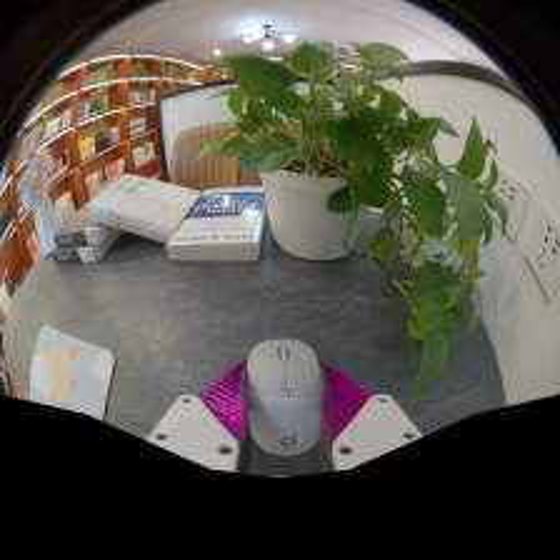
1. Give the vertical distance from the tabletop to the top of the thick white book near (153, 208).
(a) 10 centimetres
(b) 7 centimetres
a
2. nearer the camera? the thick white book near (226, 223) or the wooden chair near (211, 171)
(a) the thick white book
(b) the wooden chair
a
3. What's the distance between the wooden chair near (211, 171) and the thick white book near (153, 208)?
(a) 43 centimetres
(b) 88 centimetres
b
